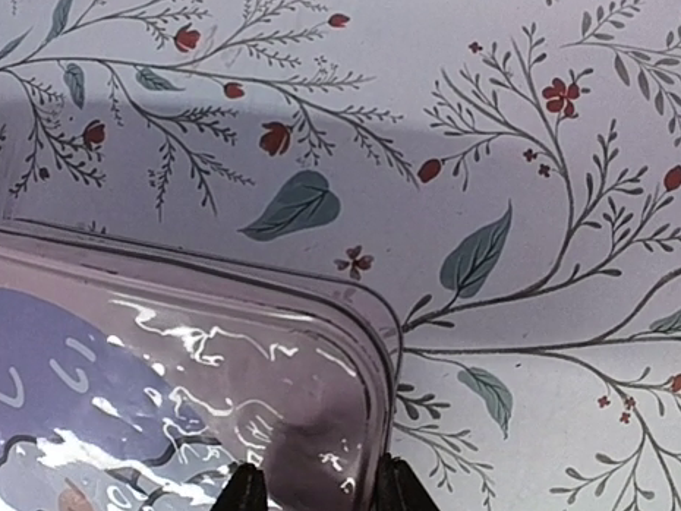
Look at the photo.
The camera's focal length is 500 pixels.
Ranking the point at 183,498 and the point at 497,21 by depth, the farther comes out as the point at 497,21.
The 3D distance between the point at 608,76 and the point at 183,498 comes to 6.9 inches.
Between the point at 495,8 and the point at 41,66, the lens is nearest to the point at 495,8.
Along the camera's viewing axis, the point at 608,76 is 5.6 inches out.
From where the picture was taken, the point at 443,21 is about 6.0 inches away.
The depth at the point at 523,100 is 5.8 inches.
The real-world distance between the point at 495,8 and the point at 523,100 is approximately 1.3 inches.
As the crow flies, the point at 41,66 to the point at 443,21 is 6.7 inches.
